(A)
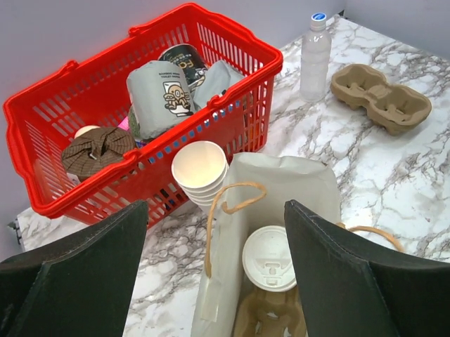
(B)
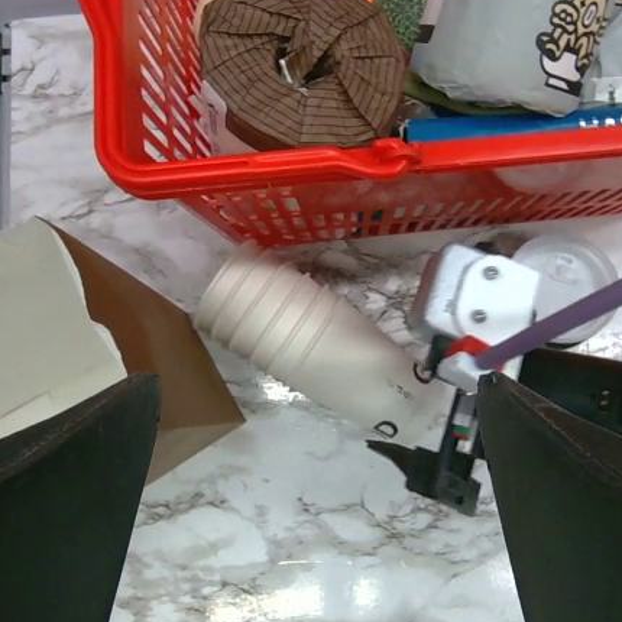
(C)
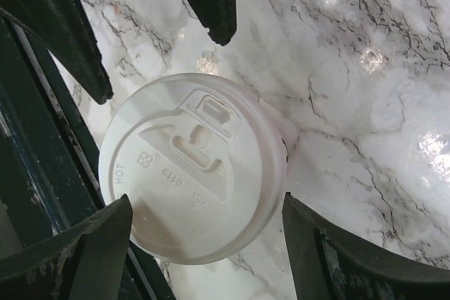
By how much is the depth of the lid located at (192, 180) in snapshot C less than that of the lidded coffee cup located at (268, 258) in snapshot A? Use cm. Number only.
23.6

